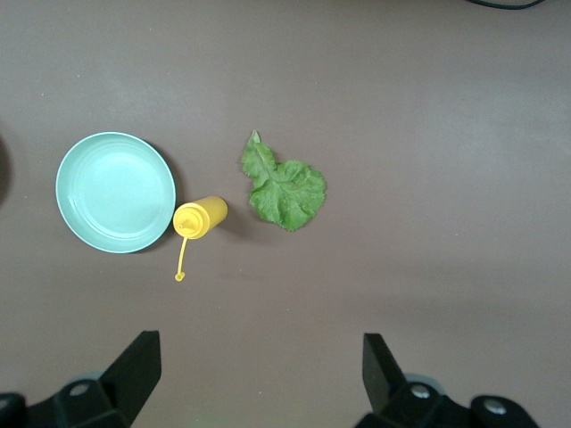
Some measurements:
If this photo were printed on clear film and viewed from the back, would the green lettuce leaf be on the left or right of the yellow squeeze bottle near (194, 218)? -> left
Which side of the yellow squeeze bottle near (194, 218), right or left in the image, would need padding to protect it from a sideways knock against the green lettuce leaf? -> right
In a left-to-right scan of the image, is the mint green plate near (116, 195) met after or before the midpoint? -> before
